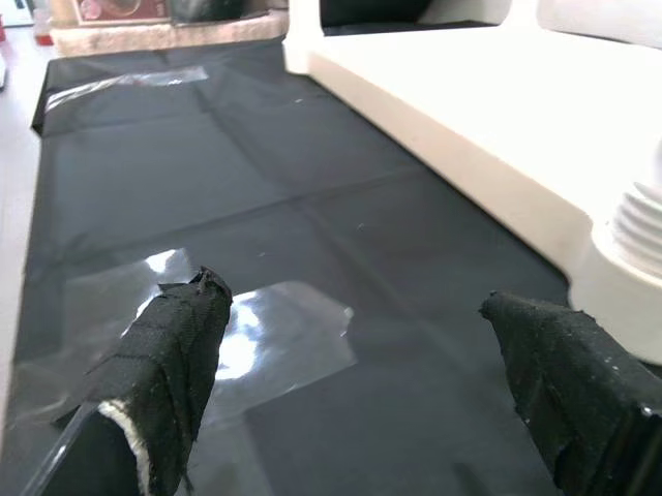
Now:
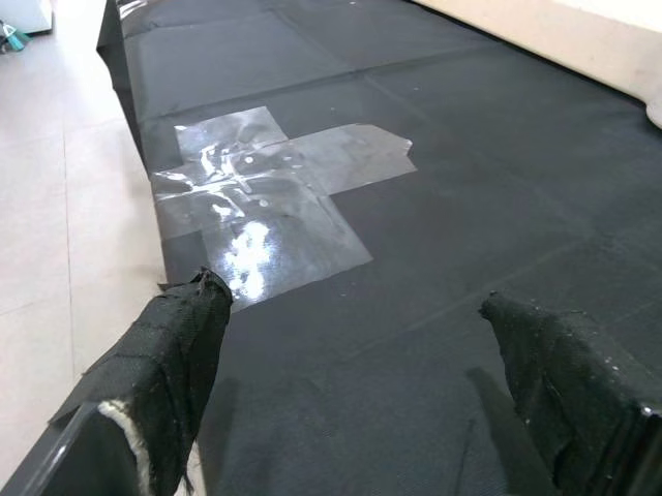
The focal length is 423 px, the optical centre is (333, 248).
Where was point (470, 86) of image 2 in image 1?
[420, 225]
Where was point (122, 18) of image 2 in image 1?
[48, 110]
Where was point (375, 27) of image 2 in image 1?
[322, 138]
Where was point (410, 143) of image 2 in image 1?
[350, 313]
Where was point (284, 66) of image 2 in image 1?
[217, 189]
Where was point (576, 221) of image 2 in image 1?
hidden
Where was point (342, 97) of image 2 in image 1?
[277, 238]
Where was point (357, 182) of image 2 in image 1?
[281, 382]
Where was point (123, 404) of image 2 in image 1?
on the gripper
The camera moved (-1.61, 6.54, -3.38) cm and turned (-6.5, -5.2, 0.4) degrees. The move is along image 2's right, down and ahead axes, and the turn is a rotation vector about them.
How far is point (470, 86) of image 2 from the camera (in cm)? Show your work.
Match in image 1: (420, 225)
Lens distortion: small
With the camera's turn undone = (420, 225) rotated by (6.5, 5.2, -0.4) degrees = (462, 174)
Parallax in y = 174 - 86 = 88 px
Pixels from centre = 174 - 248 = -74 px
Depth = (focal length × move down - pixels from centre × move ahead) / parallax = (423 × 6.54 - (-74) × (-3.38)) / 88 = (2766.42 - 250.12) / 88 = 2516.3 / 88 = 28.6 cm
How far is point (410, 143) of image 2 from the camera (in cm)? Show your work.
Match in image 1: (350, 313)
Lens distortion: small
With the camera's turn undone = (350, 313) rotated by (6.5, 5.2, -0.4) degrees = (389, 265)
Parallax in y = 265 - 143 = 122 px
Pixels from centre = 265 - 248 = 17 px
Depth = (focal length × move down - pixels from centre × move ahead) / parallax = (423 × 6.54 - 17 × (-3.38)) / 122 = (2766.42 - (-57.46)) / 122 = 2823.88 / 122 = 23.1 cm
